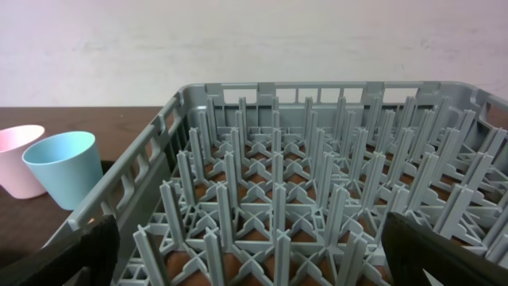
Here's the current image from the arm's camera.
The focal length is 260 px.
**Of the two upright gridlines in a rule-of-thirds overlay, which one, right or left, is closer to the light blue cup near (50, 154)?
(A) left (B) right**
(A) left

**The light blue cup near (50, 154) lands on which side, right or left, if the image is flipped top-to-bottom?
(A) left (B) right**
(A) left

